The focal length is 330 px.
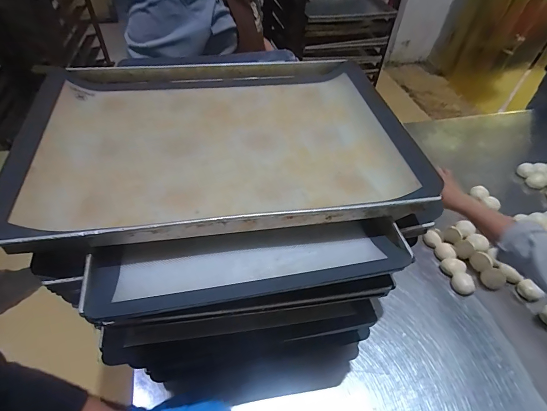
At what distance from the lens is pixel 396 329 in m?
0.638

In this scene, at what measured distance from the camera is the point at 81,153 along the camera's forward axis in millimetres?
464

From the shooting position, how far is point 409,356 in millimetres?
606

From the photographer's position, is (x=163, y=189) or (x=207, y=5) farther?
(x=207, y=5)

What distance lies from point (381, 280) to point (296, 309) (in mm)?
117

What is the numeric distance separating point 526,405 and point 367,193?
46.4cm

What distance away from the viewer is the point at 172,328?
0.411 metres

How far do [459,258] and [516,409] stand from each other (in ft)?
0.955

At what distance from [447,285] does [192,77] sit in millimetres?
671

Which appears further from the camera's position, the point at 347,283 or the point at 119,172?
the point at 119,172

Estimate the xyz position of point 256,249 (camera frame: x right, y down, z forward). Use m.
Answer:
(-0.022, 0.057, 0.422)

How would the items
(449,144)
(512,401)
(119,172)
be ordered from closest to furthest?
(119,172) < (512,401) < (449,144)

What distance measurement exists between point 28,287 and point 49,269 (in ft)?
4.889

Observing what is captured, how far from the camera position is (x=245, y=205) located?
43.9cm

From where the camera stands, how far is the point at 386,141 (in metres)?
0.532

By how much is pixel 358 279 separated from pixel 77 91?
0.549 metres

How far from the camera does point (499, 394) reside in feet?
1.854

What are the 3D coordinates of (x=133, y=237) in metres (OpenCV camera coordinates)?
(-0.163, 0.037, 0.373)

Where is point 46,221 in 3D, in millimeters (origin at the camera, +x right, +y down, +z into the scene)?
(-268, 18, 378)

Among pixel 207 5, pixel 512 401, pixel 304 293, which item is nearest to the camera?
pixel 304 293

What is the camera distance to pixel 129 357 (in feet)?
1.388

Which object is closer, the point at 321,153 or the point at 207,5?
the point at 321,153

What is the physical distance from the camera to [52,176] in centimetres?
42.2
